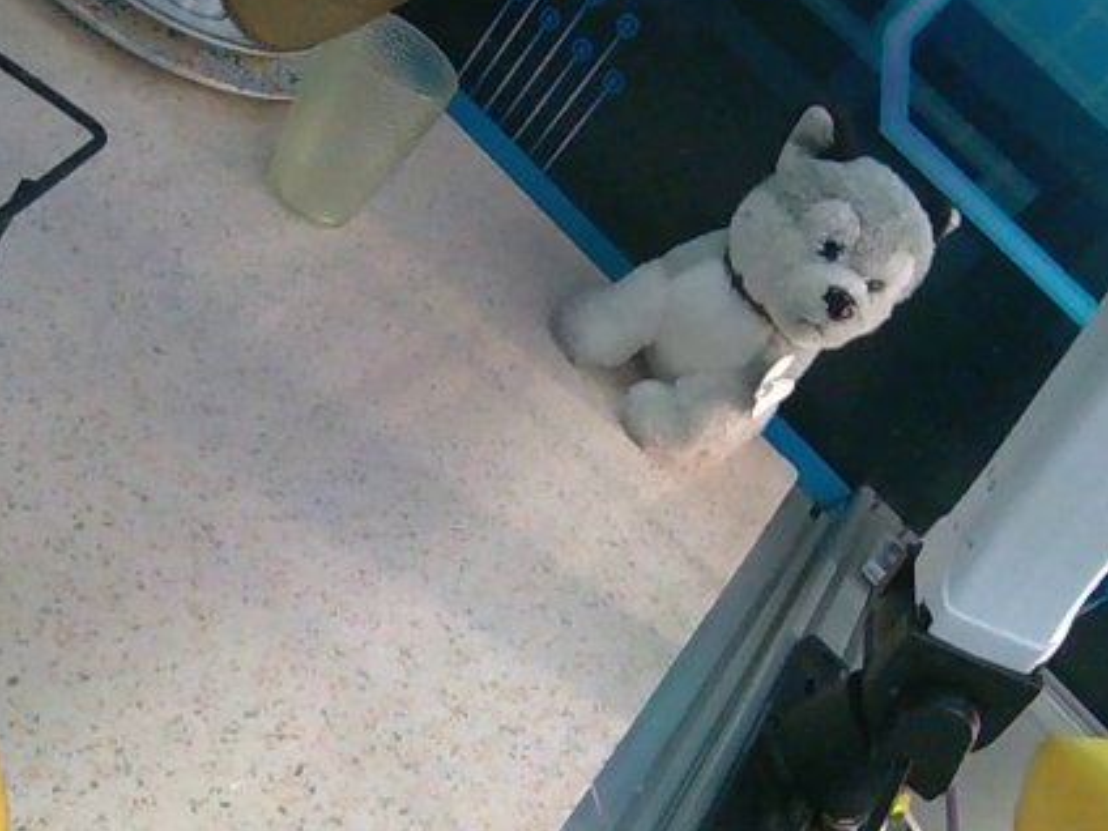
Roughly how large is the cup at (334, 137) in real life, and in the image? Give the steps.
Physical size ≈ 12.4 cm
Opposite edges: (285, 199), (419, 32)
Apparent size = √((419 - 285)² + (199 - 32)²) = 214 px
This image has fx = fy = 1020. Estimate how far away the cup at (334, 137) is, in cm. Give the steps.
Depth = focal length × physical size / apparent size = 1020 × 12.4 / 214 = 59.1 cm
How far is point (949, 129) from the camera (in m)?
0.694
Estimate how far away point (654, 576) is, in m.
0.592
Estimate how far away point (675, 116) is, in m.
0.787
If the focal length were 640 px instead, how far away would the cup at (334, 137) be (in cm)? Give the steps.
Depth = focal length × physical size / apparent size = 640 × 12.4 / 214 = 37.1 cm
